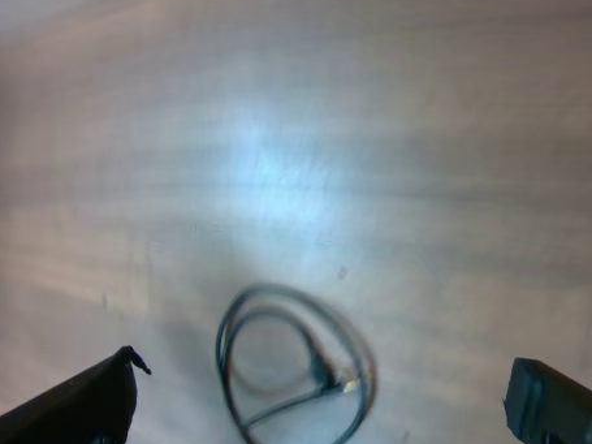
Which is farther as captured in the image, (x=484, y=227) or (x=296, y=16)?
(x=296, y=16)

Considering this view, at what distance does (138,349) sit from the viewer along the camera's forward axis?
0.524 metres

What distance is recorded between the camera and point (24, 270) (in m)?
0.681

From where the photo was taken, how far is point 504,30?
0.290m

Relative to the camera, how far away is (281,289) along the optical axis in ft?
1.321

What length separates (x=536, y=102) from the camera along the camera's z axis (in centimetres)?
27.8

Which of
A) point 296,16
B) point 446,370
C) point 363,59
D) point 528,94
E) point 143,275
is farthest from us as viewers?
point 143,275

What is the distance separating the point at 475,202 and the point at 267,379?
10.12 inches

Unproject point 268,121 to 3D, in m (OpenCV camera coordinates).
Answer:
(-0.025, -0.096, 0.409)

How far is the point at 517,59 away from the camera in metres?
0.285

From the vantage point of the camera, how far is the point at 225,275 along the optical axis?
443 mm

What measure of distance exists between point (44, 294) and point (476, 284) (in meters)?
0.613

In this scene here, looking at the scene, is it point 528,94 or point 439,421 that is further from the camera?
point 439,421

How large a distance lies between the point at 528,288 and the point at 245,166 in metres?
0.277

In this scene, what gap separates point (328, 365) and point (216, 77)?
0.309 meters

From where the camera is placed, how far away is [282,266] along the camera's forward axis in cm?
40.1

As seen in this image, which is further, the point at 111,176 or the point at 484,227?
the point at 111,176

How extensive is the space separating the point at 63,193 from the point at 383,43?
1.625 feet

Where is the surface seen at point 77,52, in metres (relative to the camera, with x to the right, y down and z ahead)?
(-0.295, -0.230, 0.594)

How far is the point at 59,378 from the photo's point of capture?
62.8cm

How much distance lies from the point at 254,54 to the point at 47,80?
1.278 feet

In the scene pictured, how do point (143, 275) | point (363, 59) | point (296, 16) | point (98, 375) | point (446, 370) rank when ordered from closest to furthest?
point (98, 375)
point (446, 370)
point (363, 59)
point (296, 16)
point (143, 275)

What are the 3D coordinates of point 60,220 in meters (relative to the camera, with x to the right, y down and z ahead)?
(-0.332, -0.002, 0.622)
